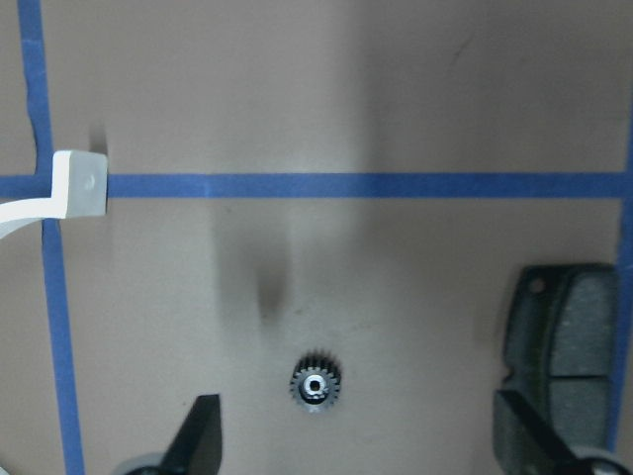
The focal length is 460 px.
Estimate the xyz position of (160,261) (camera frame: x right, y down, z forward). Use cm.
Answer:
(-6.9, 1.0, 20.0)

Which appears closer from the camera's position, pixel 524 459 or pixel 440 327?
pixel 524 459

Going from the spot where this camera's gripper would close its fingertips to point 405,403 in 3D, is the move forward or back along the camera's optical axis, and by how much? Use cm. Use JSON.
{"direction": "forward", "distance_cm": 4.3}

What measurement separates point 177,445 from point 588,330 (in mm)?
158

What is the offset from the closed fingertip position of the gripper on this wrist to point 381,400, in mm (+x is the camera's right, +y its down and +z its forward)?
(15, 14, 44)

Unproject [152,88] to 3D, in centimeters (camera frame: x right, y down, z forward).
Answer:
(-6.8, -6.1, 18.7)

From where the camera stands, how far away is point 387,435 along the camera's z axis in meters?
0.207

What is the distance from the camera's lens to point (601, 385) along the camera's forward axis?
0.604 feet

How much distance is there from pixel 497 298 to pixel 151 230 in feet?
0.490

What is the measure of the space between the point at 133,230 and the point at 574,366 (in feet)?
0.629

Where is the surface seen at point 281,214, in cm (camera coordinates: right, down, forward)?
(-1.6, -1.1, 19.2)

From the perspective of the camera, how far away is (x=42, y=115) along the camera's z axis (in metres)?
0.192

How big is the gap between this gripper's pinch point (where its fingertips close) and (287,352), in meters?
0.051

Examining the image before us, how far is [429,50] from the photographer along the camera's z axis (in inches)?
6.93

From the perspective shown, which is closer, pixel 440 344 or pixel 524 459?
pixel 524 459

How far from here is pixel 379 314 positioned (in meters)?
0.197

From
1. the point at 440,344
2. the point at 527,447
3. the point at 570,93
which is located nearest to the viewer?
the point at 527,447

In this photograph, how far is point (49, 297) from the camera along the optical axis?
8.11 inches

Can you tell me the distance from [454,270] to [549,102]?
0.245 ft

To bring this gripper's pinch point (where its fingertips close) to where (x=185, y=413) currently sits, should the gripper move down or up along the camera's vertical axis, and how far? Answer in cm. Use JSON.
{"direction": "down", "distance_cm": 2.3}

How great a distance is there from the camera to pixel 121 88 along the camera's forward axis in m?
0.188

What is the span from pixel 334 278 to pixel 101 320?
108mm

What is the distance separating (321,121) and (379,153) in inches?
1.04

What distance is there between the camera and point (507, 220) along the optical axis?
185 mm

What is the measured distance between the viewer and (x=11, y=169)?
0.198 metres

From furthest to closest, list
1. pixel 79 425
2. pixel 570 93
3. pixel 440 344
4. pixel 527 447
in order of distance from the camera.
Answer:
1. pixel 79 425
2. pixel 440 344
3. pixel 570 93
4. pixel 527 447
